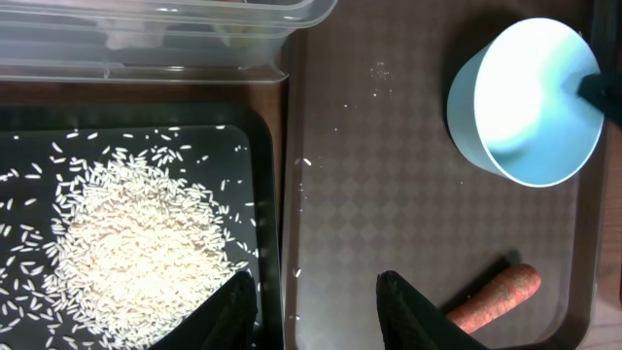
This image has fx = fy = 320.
If the next step is backing off from the carrot, which way, left or right in the camera image, should the gripper head?

left

If the camera pans left, will the carrot drift toward the middle of the frame?

no

If the camera swivels sideways, in which direction, left or right, is the black tray located at column 42, row 122 lost before it is ever centred?

right

